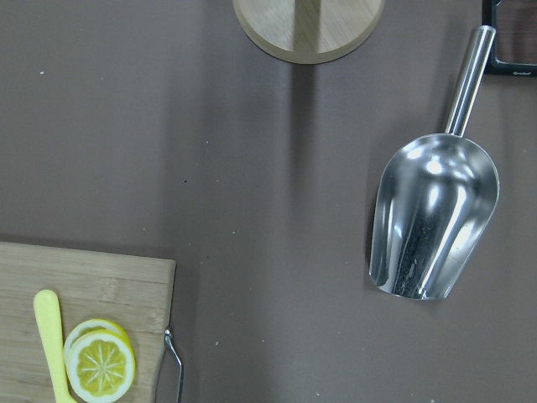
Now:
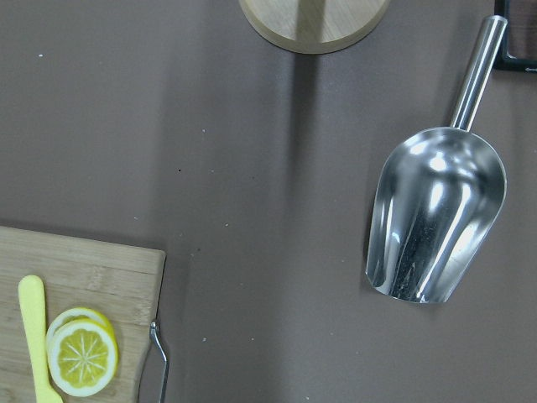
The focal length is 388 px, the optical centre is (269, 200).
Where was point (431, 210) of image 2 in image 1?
[429, 211]
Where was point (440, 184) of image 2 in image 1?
[436, 186]
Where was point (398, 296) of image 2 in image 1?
[400, 294]
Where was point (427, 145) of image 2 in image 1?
[423, 150]
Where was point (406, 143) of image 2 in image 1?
[404, 149]
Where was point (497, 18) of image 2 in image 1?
[486, 28]
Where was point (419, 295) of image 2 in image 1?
[420, 292]
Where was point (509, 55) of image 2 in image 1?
[497, 60]
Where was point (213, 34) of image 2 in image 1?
[212, 47]
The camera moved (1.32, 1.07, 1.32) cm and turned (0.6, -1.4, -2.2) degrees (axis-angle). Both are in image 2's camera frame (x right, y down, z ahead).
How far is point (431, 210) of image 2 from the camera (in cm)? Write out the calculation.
Same point in image 1: (429, 211)
Lens distortion: small
Corrected for the turn = (429, 211) rotated by (-0.6, 1.4, 2.2) degrees = (440, 222)
Disparity in y = 222 - 210 = 12 px
Pixels from centre = 222 - 200 = 22 px
Depth = (focal length * move down - pixels from centre * move ahead) / disparity = (388 * 1.07 - 22 * 1.32) / 12 = (415.16 - 29.04) / 12 = 386.12 / 12 = 32.2 cm
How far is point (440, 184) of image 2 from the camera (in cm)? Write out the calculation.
Same point in image 1: (436, 186)
Lens distortion: small
Corrected for the turn = (436, 186) rotated by (-0.6, 1.4, 2.2) degrees = (448, 197)
Disparity in y = 197 - 184 = 13 px
Pixels from centre = 197 - 200 = -3 px
Depth = (focal length * move down - pixels from centre * move ahead) / disparity = (388 * 1.07 - (-3) * 1.32) / 13 = (415.16 - (-3.96)) / 13 = 419.12 / 13 = 32.2 cm
